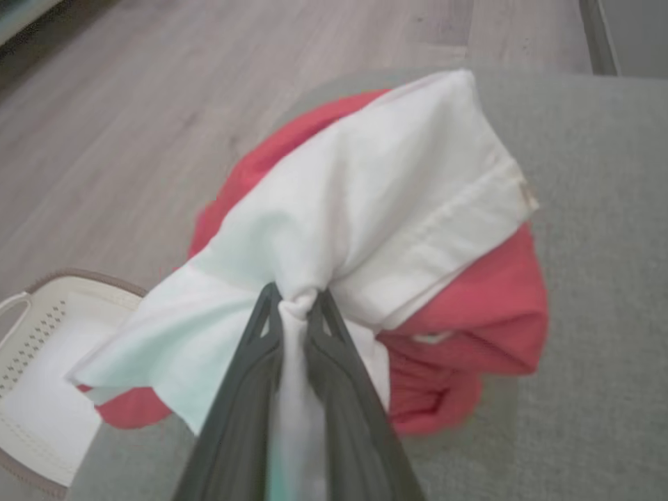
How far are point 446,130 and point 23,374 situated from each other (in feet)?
2.135

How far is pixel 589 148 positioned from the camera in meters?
0.206

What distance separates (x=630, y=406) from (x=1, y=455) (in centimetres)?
54.9

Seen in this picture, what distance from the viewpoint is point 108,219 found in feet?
2.392

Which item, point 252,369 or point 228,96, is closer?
point 252,369

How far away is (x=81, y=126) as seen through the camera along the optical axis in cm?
94.3

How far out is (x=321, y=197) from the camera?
0.096 metres

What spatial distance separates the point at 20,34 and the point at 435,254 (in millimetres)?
2151

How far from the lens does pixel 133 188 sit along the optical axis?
2.541 feet

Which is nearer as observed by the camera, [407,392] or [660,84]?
[407,392]

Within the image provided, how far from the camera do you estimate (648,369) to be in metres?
0.137

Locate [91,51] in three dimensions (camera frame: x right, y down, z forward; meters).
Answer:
(-0.924, -0.770, 1.206)

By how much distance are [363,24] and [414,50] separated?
0.747 ft

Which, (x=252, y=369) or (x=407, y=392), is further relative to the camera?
(x=407, y=392)

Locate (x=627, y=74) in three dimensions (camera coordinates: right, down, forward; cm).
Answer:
(49.5, -29.8, 61.5)

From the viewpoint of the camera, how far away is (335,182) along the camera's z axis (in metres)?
0.099

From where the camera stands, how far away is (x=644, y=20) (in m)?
0.597

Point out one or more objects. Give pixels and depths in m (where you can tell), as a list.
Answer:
- pale laundry basket (30, 327): 0.460 m
- wood floor (92, 139): 0.899 m
- stitched hem band (475, 209)
